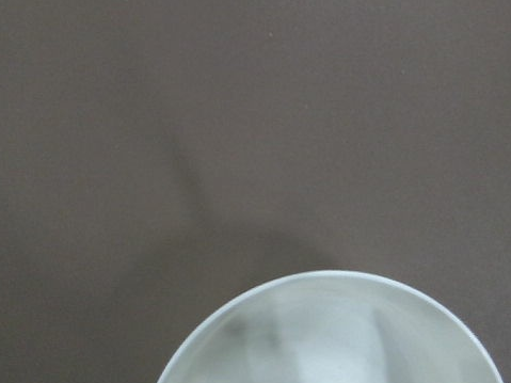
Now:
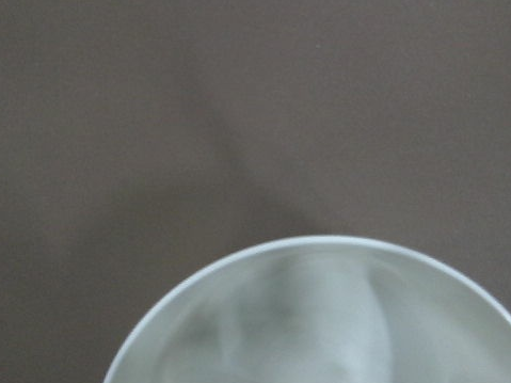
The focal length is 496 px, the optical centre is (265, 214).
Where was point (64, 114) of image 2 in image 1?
[93, 162]
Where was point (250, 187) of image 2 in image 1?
[251, 226]
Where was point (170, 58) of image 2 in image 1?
[184, 115]
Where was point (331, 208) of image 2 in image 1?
[320, 244]
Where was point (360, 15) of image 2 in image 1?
[345, 81]
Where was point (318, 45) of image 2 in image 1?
[310, 106]
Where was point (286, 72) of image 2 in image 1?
[283, 128]
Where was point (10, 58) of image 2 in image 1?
[47, 114]
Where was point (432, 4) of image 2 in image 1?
[406, 73]
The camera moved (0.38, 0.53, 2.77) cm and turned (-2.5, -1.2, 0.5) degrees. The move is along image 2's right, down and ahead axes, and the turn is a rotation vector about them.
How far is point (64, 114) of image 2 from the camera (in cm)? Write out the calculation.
Match in image 1: (93, 162)
Lens distortion: small
With the camera's turn undone = (93, 162) rotated by (2.5, 1.2, -0.5) degrees = (103, 142)
Shift in x = 103 − 64 = 39 px
Pixels from centre = 103 − 265 = -162 px
Depth = (focal length × move right − pixels from centre × move ahead) ÷ shift = (496 × 0.38 − (-162) × 2.77) ÷ 39 = (188.48 − (-448.74)) ÷ 39 = 637.22 ÷ 39 = 16.3 cm
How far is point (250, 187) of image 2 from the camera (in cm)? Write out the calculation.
Match in image 1: (251, 226)
Lens distortion: small
With the camera's turn undone = (251, 226) rotated by (2.5, 1.2, -0.5) degrees = (261, 204)
Shift in y = 204 − 187 = 17 px
Pixels from centre = 204 − 214 = -10 px
Depth = (focal length × move down − pixels from centre × move ahead) ÷ shift = (496 × 0.53 − (-10) × 2.77) ÷ 17 = (262.88 − (-27.7)) ÷ 17 = 290.58 ÷ 17 = 17.1 cm
